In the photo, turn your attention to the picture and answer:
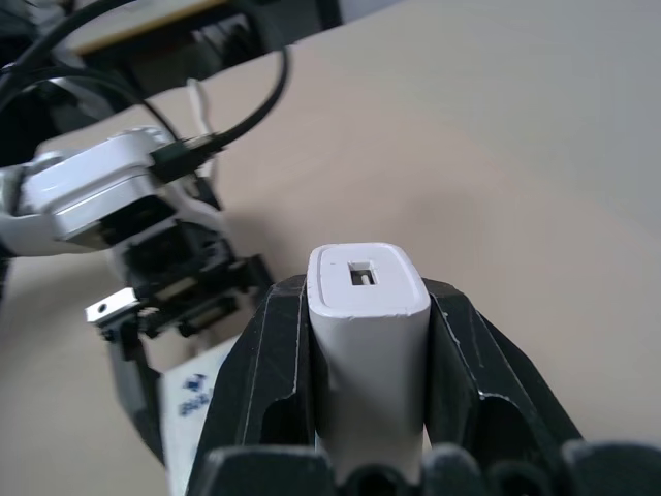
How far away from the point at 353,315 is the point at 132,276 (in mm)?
159

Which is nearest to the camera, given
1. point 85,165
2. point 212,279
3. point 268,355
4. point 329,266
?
point 268,355

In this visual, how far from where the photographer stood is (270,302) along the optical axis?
77mm

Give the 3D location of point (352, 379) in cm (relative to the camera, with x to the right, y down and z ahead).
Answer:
(0.5, 2.3, 7.1)

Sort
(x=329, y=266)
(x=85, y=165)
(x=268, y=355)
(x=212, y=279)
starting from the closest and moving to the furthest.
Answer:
(x=268, y=355) < (x=329, y=266) < (x=85, y=165) < (x=212, y=279)

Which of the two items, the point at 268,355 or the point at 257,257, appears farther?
the point at 257,257

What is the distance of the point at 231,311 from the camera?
22.7cm

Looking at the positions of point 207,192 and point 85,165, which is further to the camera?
point 207,192

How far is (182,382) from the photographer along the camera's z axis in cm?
18.5

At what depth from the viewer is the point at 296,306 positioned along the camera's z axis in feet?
0.246

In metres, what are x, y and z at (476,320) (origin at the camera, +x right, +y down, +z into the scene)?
(0.026, 0.013, 0.070)

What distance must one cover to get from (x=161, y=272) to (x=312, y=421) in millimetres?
152

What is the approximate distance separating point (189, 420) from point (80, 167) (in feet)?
0.367

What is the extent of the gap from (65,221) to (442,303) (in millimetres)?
149

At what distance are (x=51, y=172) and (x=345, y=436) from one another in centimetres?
15.3

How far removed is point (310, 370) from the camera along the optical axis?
0.069 metres

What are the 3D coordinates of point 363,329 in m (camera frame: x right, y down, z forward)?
(0.006, 0.014, 0.068)

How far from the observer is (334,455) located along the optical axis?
78mm

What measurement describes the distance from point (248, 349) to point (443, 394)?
0.033m

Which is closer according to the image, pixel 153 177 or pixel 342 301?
pixel 342 301

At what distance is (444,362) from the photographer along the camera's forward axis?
67 mm

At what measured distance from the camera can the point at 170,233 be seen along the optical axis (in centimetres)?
20.1

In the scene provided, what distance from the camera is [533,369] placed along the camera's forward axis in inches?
2.48
